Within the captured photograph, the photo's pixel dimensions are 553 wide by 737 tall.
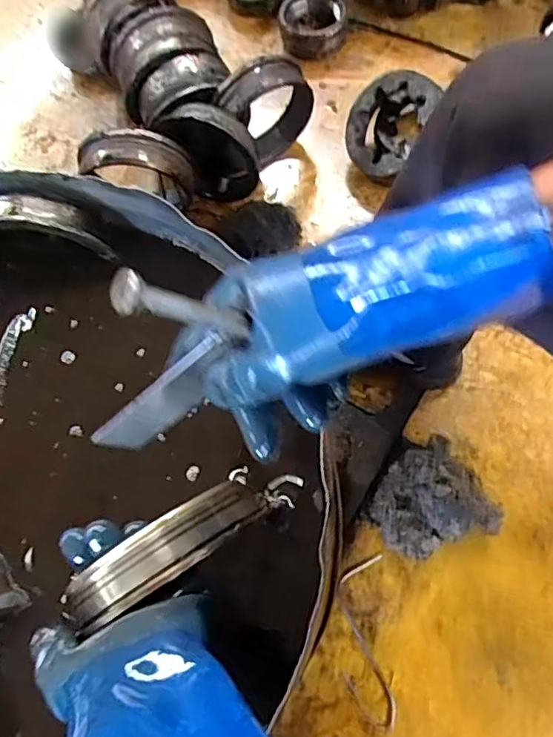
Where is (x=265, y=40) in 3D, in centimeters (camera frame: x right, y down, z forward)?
(-2.3, -65.9, 117.6)

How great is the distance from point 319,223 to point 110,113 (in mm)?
462

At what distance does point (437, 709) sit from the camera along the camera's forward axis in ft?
2.291

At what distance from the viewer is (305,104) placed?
3.381 feet

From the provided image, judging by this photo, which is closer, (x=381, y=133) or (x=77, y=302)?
(x=77, y=302)

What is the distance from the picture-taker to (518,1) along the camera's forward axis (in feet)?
3.898

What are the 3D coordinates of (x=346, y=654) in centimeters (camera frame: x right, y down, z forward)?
(9.0, 36.7, 75.2)

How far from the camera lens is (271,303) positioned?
0.961 feet

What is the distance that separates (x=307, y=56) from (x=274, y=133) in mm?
216

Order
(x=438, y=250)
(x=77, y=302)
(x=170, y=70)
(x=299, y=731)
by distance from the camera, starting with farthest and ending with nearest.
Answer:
1. (x=170, y=70)
2. (x=299, y=731)
3. (x=77, y=302)
4. (x=438, y=250)

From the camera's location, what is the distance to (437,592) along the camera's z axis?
766 millimetres

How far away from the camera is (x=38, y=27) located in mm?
1199

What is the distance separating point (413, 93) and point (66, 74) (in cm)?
67.8

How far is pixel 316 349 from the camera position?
28.2 centimetres

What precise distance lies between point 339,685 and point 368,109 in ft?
2.830

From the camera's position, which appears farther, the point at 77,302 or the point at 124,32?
the point at 124,32

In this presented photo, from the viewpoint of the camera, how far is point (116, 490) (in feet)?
1.634

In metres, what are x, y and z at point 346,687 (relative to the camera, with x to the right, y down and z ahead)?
(0.088, 0.402, 0.738)

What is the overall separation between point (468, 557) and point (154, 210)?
597 mm

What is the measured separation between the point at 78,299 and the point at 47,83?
80.0 centimetres

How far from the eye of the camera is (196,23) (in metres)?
0.973

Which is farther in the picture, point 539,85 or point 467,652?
point 467,652

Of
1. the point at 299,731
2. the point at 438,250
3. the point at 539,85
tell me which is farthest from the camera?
the point at 299,731
